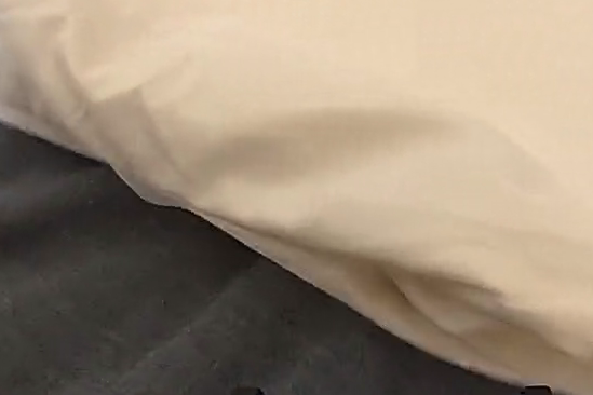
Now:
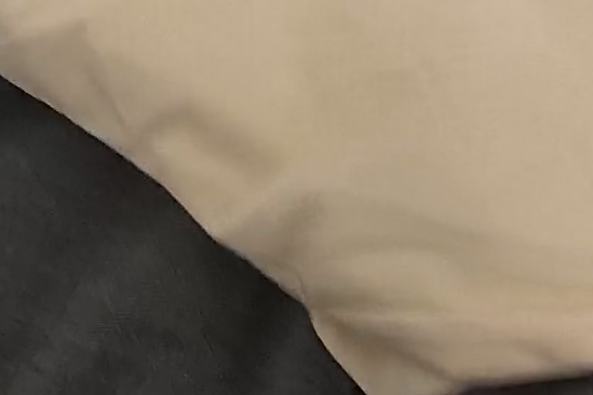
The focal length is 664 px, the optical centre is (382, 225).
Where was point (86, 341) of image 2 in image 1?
out of view
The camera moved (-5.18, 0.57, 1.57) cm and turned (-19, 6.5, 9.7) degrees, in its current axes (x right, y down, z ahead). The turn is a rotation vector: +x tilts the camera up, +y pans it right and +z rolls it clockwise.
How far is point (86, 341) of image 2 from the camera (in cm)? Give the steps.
Same point in image 1: out of view, so can't triangulate
Depth ≈ 12.7 cm
